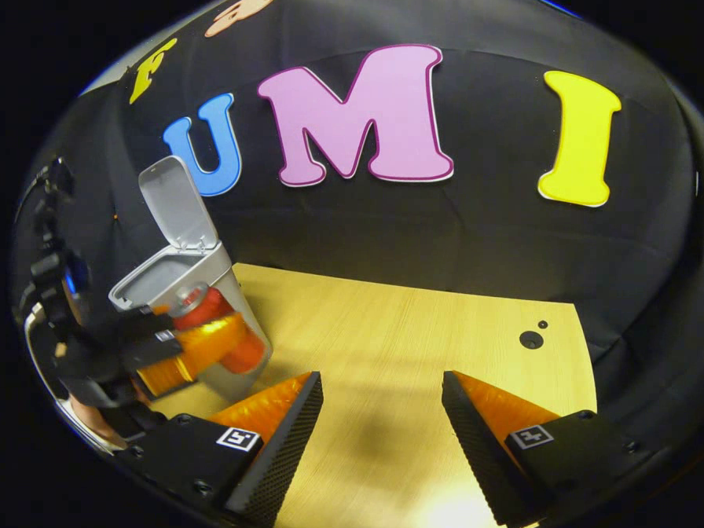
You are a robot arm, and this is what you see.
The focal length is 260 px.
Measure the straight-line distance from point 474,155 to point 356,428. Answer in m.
0.522 meters
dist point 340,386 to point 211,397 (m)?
0.278 meters
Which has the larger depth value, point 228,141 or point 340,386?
Point 228,141
